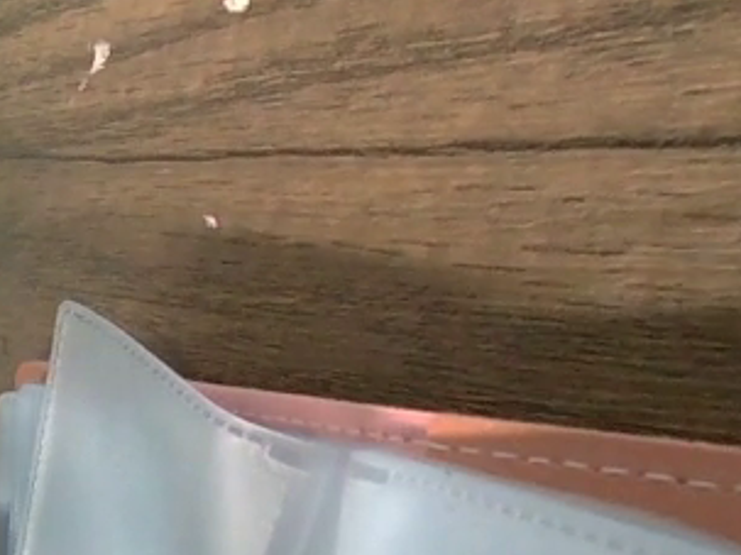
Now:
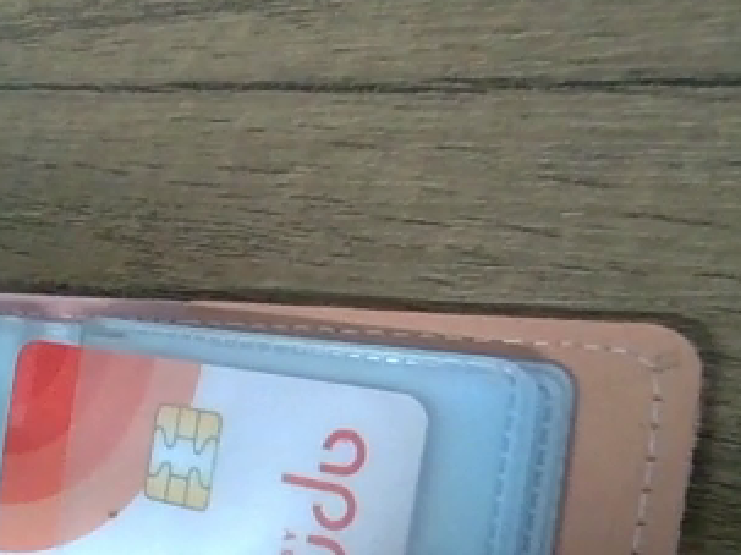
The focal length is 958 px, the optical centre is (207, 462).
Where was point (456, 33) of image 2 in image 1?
out of view
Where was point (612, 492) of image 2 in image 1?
out of view
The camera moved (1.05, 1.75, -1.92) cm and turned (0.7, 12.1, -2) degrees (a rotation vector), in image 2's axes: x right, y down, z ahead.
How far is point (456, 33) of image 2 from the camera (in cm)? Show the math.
In image 1: out of view, so can't triangulate
Estimated depth ≈ 10.3 cm
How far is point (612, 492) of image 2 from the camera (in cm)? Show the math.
In image 1: out of view, so can't triangulate
Estimated depth ≈ 8.8 cm
